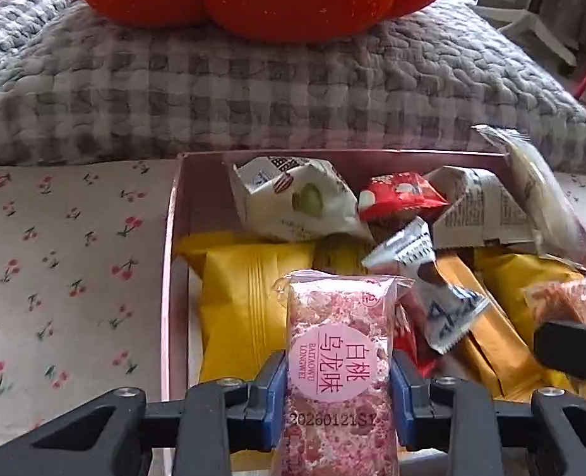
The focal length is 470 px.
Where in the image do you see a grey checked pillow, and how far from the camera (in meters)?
(247, 89), 0.346 meters

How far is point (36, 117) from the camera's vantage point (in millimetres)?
312

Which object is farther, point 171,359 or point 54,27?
point 54,27

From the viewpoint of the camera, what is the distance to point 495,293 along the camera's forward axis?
0.257 meters

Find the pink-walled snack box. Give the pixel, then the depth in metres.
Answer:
(172, 278), 0.219 metres

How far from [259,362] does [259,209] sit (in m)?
0.080

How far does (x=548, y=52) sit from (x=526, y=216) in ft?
6.054

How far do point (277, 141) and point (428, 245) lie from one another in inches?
7.01

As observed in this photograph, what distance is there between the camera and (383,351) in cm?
13.7

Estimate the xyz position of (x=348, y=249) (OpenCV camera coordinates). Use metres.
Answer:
(0.030, 0.006, 0.256)

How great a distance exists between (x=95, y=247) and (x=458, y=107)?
0.303 metres

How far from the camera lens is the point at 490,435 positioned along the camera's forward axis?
2.92 inches

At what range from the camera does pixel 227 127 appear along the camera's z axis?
352 millimetres

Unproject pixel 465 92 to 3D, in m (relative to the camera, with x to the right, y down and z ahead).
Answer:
(0.146, -0.127, 0.372)

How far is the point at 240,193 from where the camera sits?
0.814ft

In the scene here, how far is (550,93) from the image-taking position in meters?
0.395

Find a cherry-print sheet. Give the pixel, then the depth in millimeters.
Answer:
(1,291), 254 millimeters

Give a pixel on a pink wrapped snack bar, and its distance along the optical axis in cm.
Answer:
[342,379], 13.2 cm

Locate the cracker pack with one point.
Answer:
[576, 307]

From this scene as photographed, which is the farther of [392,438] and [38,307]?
[38,307]

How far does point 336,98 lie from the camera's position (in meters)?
0.356

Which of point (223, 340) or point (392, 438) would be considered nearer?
point (392, 438)
